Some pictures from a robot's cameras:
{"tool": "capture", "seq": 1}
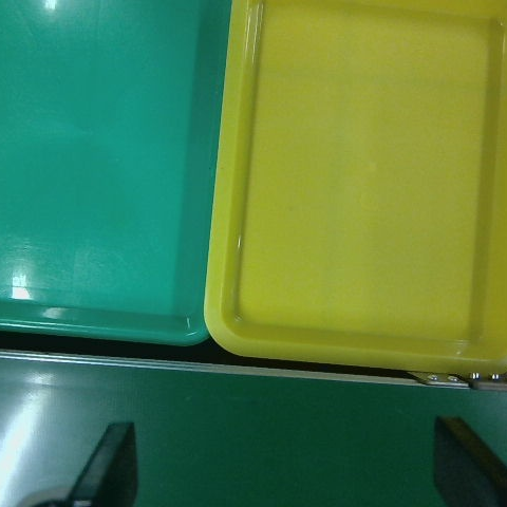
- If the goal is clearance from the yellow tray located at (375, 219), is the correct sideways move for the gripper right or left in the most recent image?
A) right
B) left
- B
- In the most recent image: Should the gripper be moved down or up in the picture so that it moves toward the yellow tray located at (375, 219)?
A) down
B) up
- B
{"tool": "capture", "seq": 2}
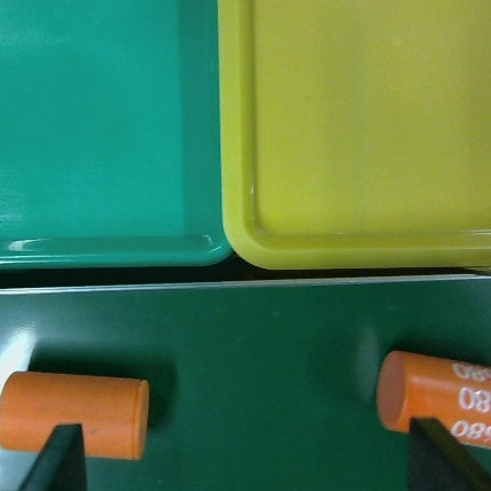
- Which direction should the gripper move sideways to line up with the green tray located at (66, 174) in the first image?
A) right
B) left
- B
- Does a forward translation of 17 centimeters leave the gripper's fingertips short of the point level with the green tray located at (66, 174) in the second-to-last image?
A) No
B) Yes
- B
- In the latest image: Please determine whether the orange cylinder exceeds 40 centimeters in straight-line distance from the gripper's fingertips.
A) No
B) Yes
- A
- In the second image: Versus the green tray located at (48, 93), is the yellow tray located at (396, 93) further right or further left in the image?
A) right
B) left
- A
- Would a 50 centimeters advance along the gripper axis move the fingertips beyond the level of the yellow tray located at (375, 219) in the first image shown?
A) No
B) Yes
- B
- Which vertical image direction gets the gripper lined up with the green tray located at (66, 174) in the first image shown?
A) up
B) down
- A
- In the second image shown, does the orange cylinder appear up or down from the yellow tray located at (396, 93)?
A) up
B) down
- B
